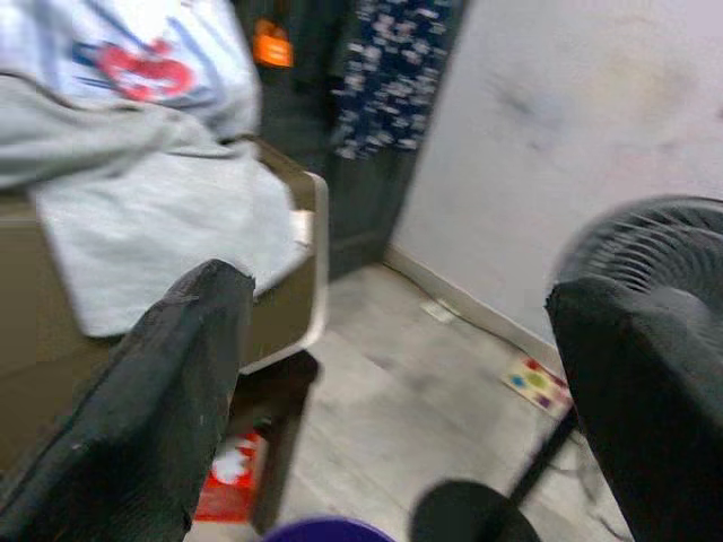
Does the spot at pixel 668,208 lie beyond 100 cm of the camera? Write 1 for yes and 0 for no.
0
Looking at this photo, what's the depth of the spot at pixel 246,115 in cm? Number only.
53
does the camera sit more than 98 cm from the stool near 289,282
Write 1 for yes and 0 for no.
0
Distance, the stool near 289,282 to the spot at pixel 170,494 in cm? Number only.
41
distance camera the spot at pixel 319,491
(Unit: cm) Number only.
93
